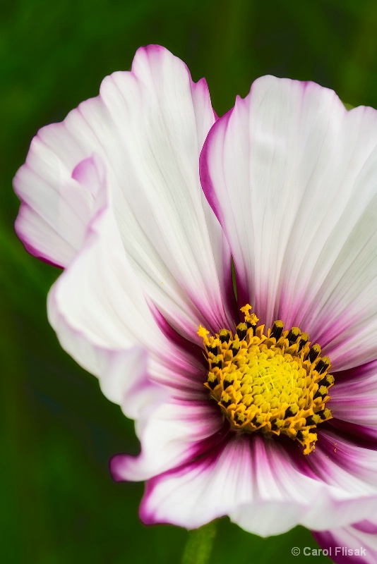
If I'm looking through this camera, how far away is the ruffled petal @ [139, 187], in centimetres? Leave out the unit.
11.3
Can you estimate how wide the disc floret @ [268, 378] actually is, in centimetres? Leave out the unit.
1.4
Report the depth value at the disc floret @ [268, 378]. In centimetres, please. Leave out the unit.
11.6
